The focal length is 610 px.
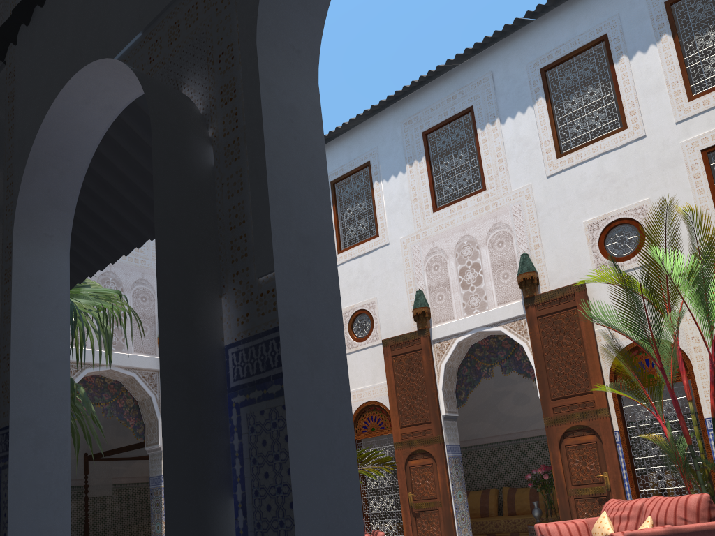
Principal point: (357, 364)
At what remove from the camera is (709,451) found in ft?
15.4

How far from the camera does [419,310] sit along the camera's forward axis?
6.42m

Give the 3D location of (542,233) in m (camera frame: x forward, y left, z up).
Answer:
(5.76, -1.74, 1.24)

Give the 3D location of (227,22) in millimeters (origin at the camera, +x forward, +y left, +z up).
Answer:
(1323, 280, 740)

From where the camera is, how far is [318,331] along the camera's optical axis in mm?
968

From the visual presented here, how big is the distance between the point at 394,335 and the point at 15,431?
5.43 meters

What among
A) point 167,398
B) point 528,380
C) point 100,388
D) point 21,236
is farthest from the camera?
point 528,380

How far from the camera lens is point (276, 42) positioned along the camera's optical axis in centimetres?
104

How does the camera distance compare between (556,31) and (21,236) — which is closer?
(21,236)

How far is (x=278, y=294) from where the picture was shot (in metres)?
0.92

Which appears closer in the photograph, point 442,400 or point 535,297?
point 535,297

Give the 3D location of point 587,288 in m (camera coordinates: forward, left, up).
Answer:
(5.43, -2.04, 0.68)

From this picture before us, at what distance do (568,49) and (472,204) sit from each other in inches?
64.5

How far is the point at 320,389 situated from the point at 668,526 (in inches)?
124

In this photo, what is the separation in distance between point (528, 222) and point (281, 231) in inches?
210

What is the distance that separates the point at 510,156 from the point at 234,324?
18.1ft

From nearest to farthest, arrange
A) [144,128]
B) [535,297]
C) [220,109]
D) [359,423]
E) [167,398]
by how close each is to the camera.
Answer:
[167,398] < [220,109] < [144,128] < [535,297] < [359,423]

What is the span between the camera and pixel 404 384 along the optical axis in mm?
6489

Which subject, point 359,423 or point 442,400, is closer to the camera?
point 442,400

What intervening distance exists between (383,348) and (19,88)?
4905 mm

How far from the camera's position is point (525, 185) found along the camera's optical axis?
233 inches

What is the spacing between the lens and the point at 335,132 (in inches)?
300

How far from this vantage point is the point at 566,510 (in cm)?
529
